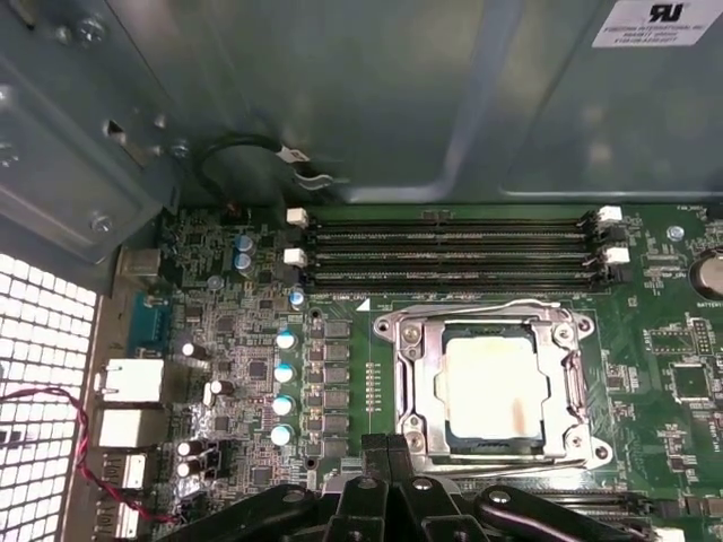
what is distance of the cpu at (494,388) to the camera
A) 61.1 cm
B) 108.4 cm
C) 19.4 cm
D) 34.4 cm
C
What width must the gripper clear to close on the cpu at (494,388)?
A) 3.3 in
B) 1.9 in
B
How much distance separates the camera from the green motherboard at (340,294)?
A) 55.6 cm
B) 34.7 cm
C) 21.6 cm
C
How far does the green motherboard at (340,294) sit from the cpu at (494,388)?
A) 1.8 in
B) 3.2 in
B
